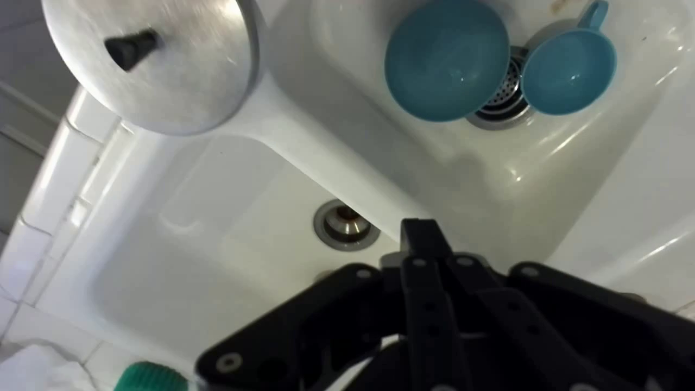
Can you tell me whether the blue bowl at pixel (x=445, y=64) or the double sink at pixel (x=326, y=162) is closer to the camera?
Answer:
the double sink
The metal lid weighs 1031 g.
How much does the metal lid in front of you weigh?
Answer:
1031 g
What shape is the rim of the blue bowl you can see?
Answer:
The rim of the bowl is round.
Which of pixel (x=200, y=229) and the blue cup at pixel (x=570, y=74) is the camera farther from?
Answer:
pixel (x=200, y=229)
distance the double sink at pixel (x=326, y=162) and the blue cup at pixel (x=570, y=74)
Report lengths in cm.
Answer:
about 31.7 cm
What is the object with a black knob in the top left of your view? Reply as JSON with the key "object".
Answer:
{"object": "metal lid"}
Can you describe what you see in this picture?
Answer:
I'm looking down at a white double sink with a blue bowl and a blue cup in one basin, a metal lid at the upper left, and my black gripper at the bottom.
